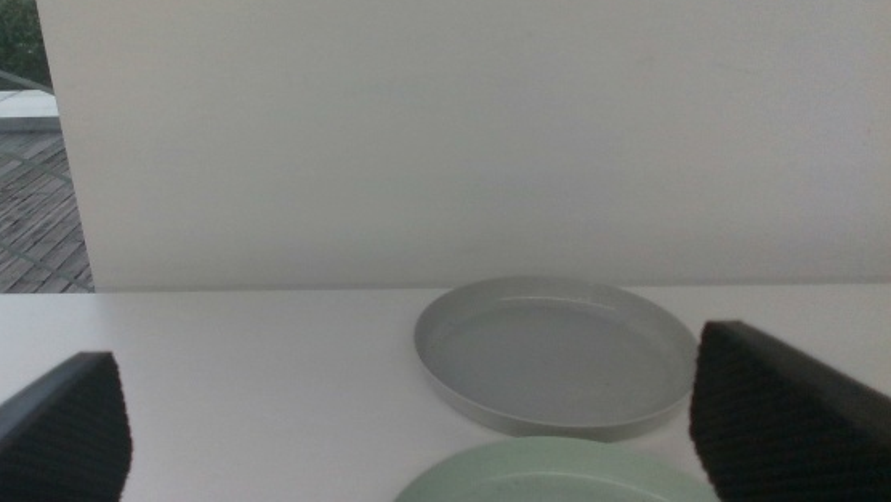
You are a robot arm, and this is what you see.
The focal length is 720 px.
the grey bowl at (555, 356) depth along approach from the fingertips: 32.7 cm
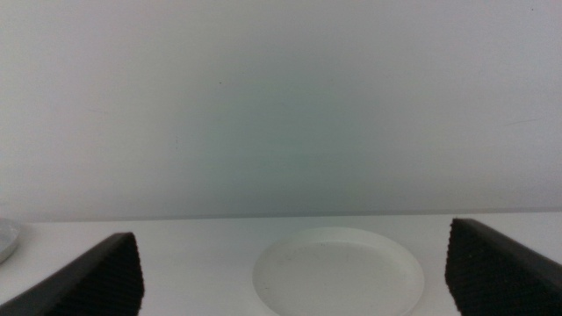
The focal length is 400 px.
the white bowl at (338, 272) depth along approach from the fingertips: 30.3 cm
